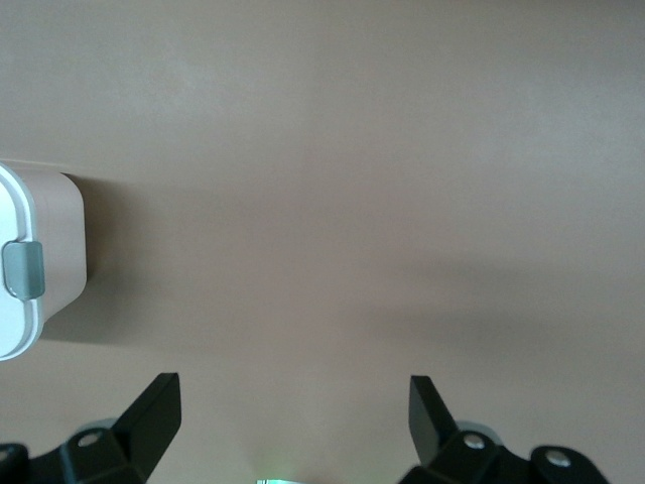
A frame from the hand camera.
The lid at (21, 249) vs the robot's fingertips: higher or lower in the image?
higher
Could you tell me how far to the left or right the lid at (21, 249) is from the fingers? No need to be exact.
31cm to the left
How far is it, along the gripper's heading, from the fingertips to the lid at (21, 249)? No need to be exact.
approximately 25cm
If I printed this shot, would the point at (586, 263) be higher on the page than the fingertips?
yes
